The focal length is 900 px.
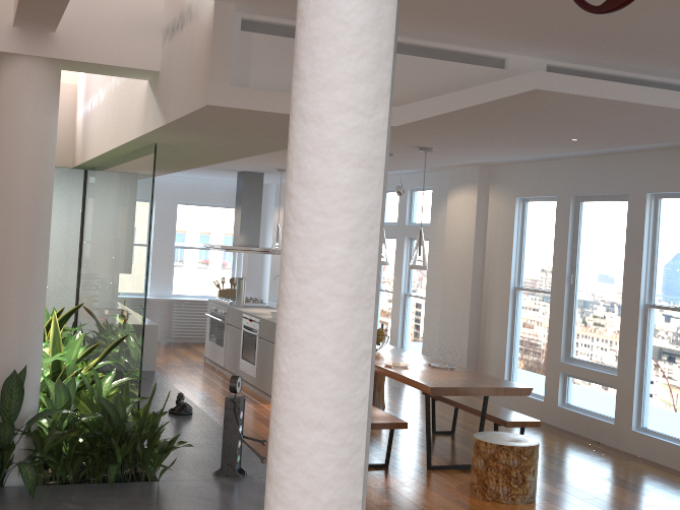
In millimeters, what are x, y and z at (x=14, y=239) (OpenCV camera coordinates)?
(-1663, -80, 4549)

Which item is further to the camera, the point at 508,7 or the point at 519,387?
the point at 519,387

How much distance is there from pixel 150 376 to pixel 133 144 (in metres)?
3.07

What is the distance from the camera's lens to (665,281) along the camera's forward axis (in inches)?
318

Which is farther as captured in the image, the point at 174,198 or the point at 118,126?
the point at 174,198

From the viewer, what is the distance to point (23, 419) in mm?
4624

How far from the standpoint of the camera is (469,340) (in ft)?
34.8

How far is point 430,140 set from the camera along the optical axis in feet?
22.3

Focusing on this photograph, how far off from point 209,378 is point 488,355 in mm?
3256

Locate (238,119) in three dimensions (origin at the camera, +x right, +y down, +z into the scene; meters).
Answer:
(-0.47, -0.63, 4.18)

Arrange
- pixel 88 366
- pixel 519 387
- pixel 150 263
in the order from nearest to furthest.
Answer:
pixel 88 366, pixel 519 387, pixel 150 263

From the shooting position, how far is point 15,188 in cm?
454

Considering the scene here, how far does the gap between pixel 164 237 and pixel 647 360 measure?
780cm

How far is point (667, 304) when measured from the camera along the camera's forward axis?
26.4ft

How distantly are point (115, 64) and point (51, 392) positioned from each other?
1.84m

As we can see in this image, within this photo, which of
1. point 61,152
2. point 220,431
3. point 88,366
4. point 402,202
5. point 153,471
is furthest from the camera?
point 402,202

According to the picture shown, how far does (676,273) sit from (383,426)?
305 centimetres

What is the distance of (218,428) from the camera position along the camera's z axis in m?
6.28

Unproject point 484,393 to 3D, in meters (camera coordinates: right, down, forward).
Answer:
(1.08, 1.04, 6.82)

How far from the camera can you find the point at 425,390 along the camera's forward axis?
675 centimetres

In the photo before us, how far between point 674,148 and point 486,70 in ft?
13.4

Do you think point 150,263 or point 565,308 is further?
point 150,263

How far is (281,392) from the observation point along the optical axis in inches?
35.1
